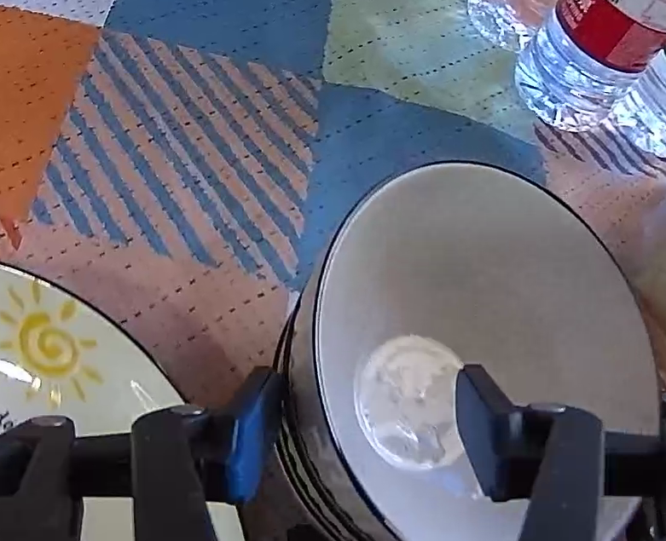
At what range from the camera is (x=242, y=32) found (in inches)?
12.57

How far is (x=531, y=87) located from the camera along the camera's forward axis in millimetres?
335

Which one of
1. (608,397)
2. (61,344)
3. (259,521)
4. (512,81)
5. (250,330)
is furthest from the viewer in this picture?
(512,81)

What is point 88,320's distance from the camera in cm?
19.1

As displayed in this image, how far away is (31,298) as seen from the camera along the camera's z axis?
190 millimetres

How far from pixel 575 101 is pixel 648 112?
5.8 cm

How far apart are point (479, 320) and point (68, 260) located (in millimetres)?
164

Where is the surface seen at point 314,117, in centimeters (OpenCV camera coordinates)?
(-0.9, -7.4, 30.4)

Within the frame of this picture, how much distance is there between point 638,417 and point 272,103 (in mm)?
221

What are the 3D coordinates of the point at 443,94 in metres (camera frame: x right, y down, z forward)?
(0.060, -0.096, 0.332)

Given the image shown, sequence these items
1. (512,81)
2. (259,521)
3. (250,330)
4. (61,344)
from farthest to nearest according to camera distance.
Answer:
(512,81), (250,330), (259,521), (61,344)

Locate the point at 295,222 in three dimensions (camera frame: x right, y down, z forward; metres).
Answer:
(-0.016, -0.021, 0.276)

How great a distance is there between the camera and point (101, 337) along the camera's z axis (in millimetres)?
191

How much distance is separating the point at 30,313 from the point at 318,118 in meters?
0.171

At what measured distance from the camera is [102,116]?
0.277 meters

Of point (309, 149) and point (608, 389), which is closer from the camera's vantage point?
point (608, 389)

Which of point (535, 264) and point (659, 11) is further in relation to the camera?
point (659, 11)

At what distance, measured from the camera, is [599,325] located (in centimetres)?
17.2

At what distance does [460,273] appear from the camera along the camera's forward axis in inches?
6.90

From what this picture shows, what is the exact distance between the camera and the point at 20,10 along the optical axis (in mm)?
292

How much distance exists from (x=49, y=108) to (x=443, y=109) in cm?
20.1

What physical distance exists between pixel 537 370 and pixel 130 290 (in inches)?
6.21

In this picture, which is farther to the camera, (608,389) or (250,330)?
(250,330)
